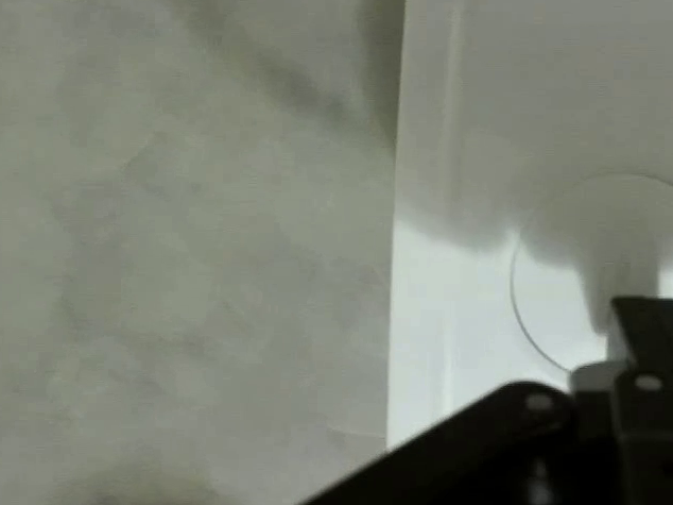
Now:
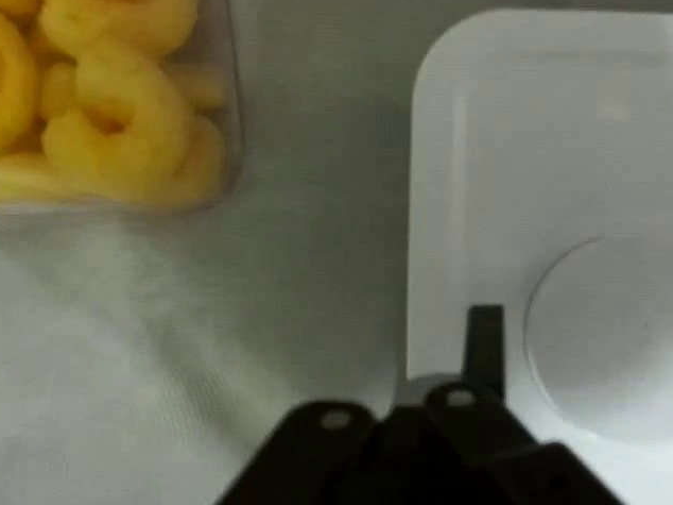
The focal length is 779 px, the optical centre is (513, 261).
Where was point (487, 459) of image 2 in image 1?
on the gripper
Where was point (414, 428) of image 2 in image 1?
on the gripper
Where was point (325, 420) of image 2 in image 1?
on the gripper
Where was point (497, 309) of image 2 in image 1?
on the gripper
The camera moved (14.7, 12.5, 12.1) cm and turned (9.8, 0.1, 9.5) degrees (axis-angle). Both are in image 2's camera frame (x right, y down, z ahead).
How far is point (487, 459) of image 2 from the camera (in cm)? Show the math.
Same point in image 1: it moves with the camera, so can't triangulate
Depth by eye ≈ 10.0 cm
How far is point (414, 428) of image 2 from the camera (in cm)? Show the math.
Same point in image 1: it moves with the camera, so can't triangulate
Depth by eye ≈ 12.2 cm
